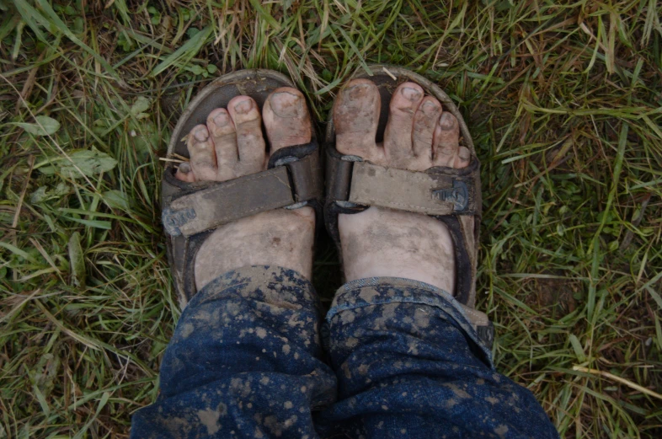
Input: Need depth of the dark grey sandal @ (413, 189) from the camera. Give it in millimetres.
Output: It's roughly 567 mm from the lens.
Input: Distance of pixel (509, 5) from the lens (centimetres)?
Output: That's 54.7 cm.
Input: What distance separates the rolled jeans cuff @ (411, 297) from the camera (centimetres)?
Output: Maybe 51.1 cm.
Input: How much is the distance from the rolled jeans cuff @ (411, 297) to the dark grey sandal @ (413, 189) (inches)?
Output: Roughly 3.8 in in a straight line.
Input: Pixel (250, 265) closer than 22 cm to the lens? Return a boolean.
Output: false
